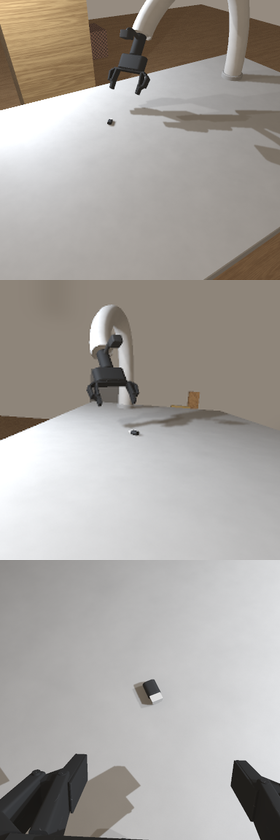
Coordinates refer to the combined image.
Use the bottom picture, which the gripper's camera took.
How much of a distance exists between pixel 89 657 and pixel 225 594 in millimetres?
210

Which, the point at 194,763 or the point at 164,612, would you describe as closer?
the point at 194,763

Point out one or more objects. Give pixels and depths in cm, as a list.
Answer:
- plug (153,691): 26.0 cm

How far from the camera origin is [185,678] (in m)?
0.276

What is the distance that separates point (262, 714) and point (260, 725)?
0.044 ft

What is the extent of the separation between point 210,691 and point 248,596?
0.163 m

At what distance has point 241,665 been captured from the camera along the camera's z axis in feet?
0.907

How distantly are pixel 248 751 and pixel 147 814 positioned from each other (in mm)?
116

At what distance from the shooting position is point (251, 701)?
255 millimetres

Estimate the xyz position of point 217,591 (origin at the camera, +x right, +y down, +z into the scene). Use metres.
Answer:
(0.111, -0.155, 0.334)

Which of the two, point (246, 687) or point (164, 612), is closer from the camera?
point (246, 687)

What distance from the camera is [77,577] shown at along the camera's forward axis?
1.241 ft

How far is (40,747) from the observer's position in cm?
25.6

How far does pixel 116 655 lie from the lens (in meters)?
0.301

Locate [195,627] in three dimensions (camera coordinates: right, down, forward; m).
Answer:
(0.073, -0.096, 0.309)

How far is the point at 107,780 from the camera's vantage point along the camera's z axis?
233 mm

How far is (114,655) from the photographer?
0.989 feet
